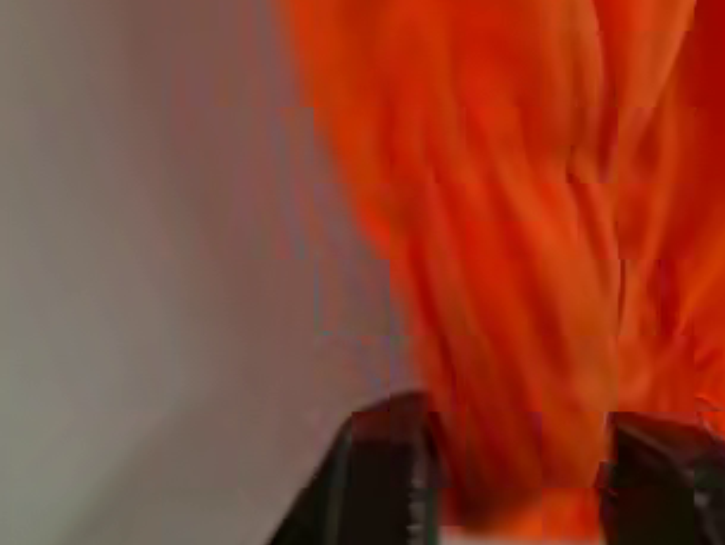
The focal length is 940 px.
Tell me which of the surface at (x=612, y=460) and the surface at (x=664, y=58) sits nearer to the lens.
The surface at (x=612, y=460) is the nearer one.
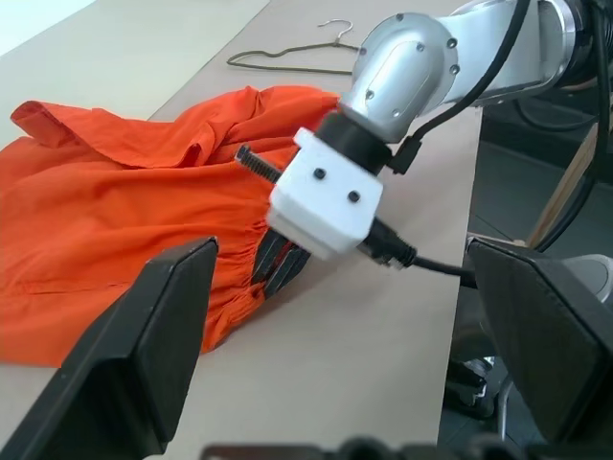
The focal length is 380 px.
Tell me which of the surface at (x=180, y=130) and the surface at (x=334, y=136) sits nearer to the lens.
The surface at (x=334, y=136) is the nearer one.
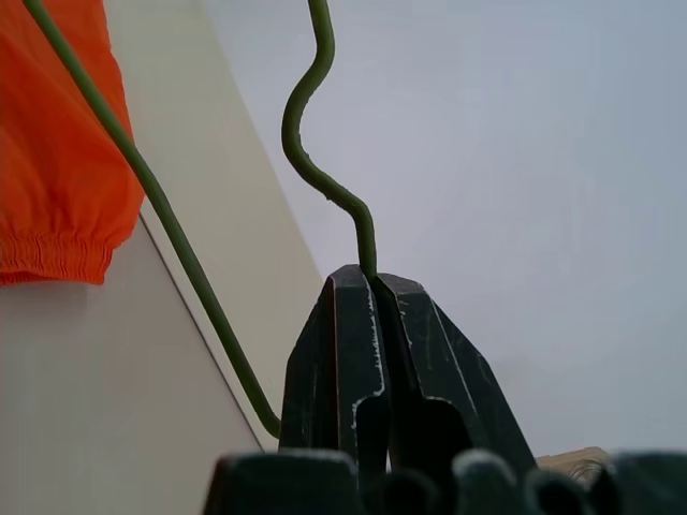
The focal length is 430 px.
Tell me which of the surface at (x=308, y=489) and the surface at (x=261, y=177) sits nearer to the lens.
The surface at (x=308, y=489) is the nearer one.
